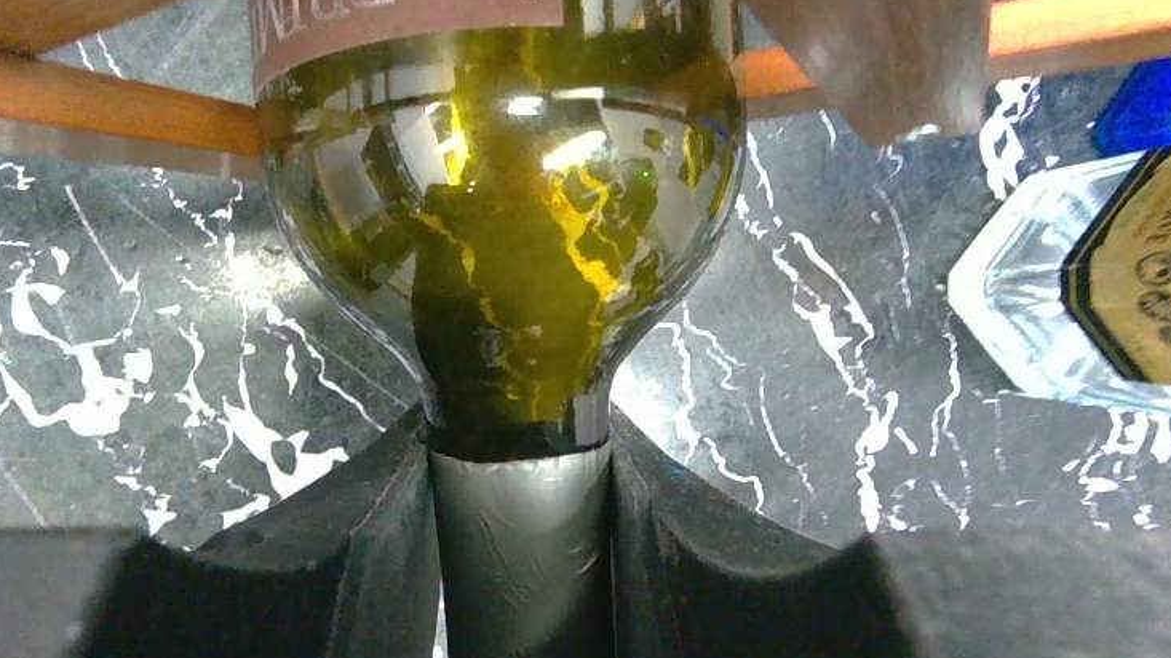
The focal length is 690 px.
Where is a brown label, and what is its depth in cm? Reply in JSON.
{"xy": [1138, 275], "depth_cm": 17.2}
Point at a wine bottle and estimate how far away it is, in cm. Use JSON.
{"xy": [502, 112], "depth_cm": 8.0}
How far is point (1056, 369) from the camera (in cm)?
21.8
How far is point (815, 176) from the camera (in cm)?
21.6
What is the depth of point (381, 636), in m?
0.082
